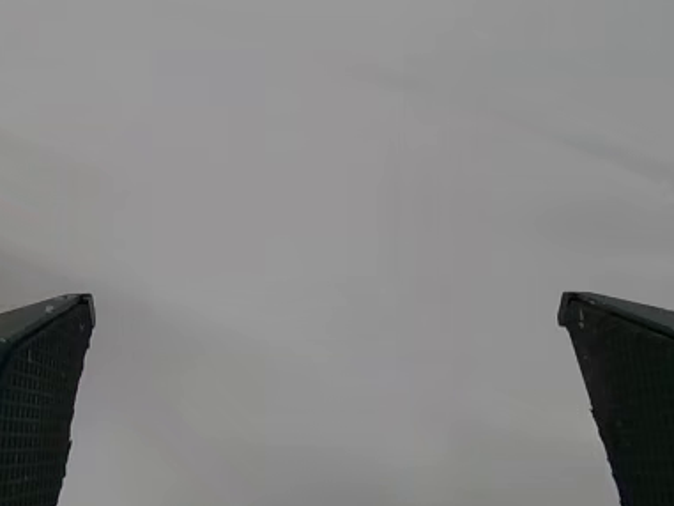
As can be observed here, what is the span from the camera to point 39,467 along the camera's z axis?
0.255 feet

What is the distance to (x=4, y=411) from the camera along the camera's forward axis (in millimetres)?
67

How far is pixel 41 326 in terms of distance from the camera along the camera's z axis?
8.1 cm

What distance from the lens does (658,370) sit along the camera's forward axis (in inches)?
3.31

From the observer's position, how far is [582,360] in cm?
10.3

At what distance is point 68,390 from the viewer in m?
0.089
